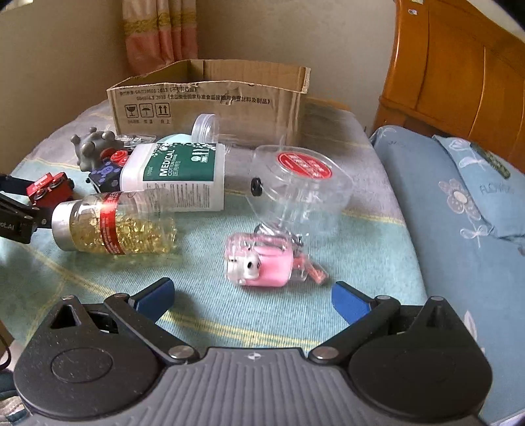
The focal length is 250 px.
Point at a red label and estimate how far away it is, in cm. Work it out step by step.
Pixel: (303, 164)
Opposite edges: (277, 157), (332, 173)
Size in the image = √((332 - 277)² + (173 - 157)²) = 57 px
True size ≈ 4.5 cm
Distance from the camera = focal length × true size / size in the image = 250 × 4.5 / 57 = 19.7 cm
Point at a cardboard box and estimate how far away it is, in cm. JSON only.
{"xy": [256, 99], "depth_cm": 23.3}
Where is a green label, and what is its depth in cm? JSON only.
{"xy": [174, 160], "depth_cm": 18.3}
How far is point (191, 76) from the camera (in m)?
0.43
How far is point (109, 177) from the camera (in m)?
0.19
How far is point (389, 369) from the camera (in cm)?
4.4
